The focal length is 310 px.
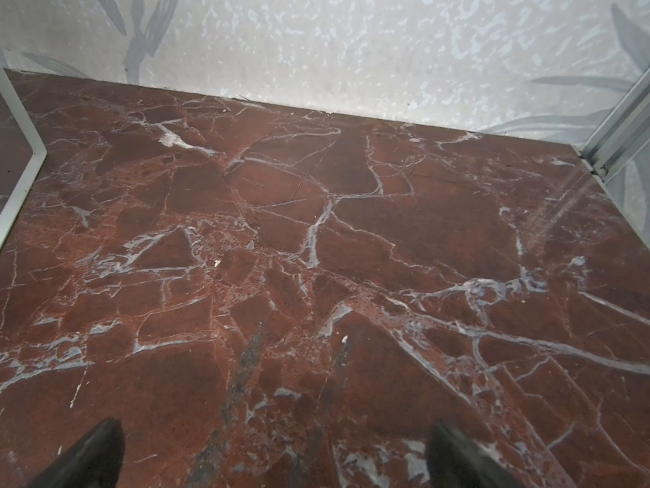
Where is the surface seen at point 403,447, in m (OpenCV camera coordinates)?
(0.039, 0.099, 0.166)

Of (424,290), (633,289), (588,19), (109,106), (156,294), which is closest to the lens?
(156,294)

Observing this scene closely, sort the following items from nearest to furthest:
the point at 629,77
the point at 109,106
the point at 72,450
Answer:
the point at 72,450 → the point at 109,106 → the point at 629,77

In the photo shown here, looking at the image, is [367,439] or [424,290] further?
[424,290]

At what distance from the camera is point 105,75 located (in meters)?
0.40

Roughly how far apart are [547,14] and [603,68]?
0.09 metres

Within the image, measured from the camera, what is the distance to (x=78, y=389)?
0.14m

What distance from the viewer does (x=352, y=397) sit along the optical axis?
0.18 meters

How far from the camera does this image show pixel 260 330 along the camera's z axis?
0.19 metres

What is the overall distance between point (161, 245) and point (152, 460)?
5.32 inches

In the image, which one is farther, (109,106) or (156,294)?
(109,106)

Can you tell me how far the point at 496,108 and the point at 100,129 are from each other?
462mm

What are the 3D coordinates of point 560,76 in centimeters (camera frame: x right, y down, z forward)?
(25.3, -17.2, 40.2)

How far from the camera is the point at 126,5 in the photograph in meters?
0.35

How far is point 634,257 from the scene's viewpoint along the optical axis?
0.977 feet

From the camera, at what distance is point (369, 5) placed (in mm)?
356

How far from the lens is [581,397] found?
20.6cm

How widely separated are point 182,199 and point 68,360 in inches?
5.59

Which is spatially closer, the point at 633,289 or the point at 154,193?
the point at 154,193

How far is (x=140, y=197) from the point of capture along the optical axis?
0.798ft

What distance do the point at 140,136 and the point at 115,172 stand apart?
0.197ft

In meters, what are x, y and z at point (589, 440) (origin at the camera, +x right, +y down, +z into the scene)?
(0.139, 0.099, 0.190)

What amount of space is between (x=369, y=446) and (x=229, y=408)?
76 millimetres
